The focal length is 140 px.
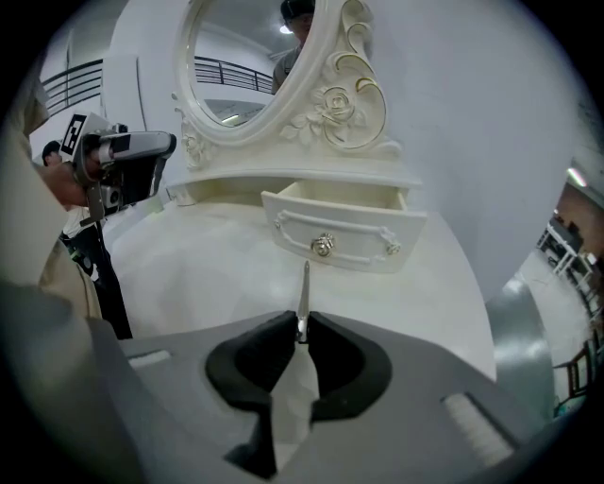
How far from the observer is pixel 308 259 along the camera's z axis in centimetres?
18.0

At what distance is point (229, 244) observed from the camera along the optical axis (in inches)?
8.76

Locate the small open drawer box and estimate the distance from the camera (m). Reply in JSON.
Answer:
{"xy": [340, 221], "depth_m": 0.128}

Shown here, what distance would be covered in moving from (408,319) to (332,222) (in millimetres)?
121

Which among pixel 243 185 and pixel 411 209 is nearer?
pixel 411 209

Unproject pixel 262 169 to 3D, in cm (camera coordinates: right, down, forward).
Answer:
(-6.5, -11.8, 21.6)

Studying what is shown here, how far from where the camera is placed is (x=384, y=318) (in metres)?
0.115

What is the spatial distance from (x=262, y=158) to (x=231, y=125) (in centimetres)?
15.0

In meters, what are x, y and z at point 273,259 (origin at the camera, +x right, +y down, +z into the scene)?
(-0.039, 0.024, 0.188)

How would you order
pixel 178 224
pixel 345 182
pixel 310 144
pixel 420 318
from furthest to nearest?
pixel 178 224 > pixel 310 144 > pixel 345 182 > pixel 420 318

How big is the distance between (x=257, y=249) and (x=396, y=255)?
18.2cm

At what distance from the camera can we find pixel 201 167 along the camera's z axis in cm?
43.2

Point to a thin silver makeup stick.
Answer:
(304, 294)

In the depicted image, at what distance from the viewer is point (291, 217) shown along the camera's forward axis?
151 millimetres

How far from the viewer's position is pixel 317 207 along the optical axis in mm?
131

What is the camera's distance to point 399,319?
0.111 m

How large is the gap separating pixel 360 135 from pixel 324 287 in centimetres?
27.1

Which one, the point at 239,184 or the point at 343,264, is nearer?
the point at 343,264

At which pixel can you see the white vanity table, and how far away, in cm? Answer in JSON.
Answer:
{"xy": [208, 266], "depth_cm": 18.8}

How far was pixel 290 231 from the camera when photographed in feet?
0.542
